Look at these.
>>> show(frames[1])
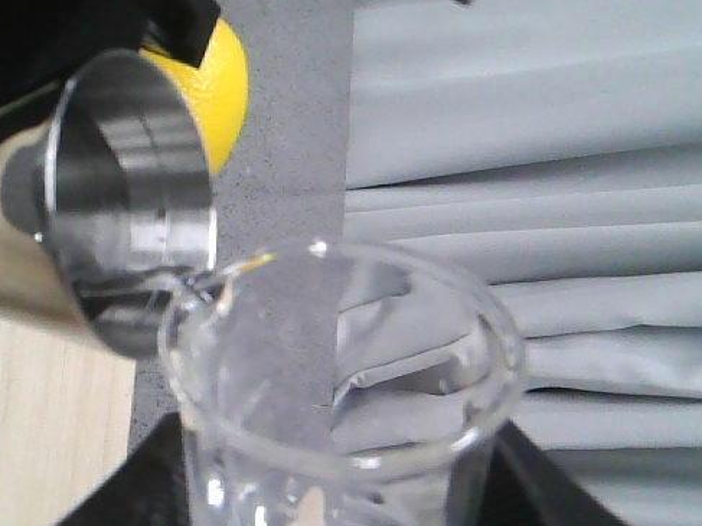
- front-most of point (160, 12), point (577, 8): point (160, 12)
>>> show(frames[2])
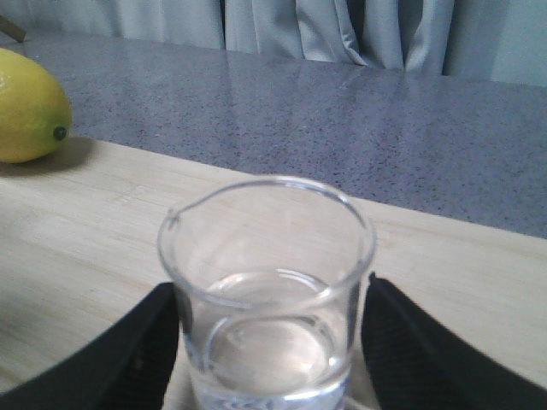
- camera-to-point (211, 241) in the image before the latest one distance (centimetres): 13
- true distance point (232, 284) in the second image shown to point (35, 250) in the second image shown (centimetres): 9
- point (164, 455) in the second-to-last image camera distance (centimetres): 10
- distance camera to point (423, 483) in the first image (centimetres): 9
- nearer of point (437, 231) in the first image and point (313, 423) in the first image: point (313, 423) in the first image
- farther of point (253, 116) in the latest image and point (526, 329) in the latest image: point (253, 116) in the latest image
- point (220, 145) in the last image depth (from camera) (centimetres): 32
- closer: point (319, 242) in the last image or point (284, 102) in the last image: point (319, 242) in the last image
